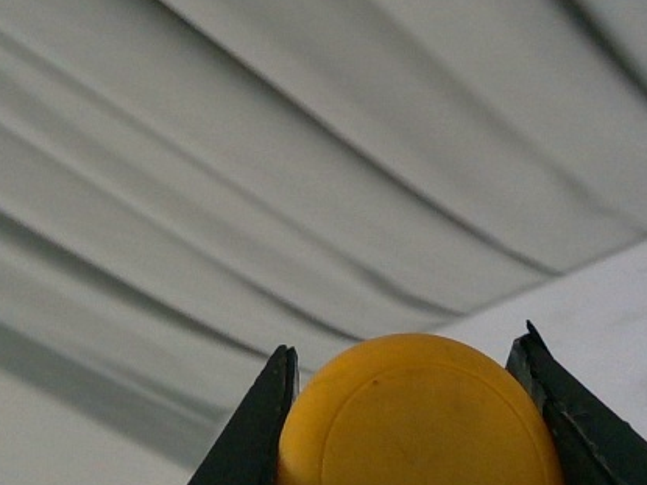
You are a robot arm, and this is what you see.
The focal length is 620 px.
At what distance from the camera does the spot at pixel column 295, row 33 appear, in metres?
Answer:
The spot at pixel column 295, row 33 appears at a camera distance of 0.361 metres.
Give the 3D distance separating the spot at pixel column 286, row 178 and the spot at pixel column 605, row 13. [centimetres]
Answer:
Measured in 3D, the distance from the spot at pixel column 286, row 178 to the spot at pixel column 605, row 13 is 24.3 centimetres.
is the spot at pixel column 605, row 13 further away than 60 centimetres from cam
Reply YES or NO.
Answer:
NO
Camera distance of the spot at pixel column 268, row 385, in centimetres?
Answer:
The range from the camera to the spot at pixel column 268, row 385 is 8.5 centimetres.
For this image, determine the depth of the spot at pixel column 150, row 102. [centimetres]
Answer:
The spot at pixel column 150, row 102 lies at roughly 42.7 centimetres from the camera.
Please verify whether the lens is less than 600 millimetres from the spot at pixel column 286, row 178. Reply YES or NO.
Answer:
YES
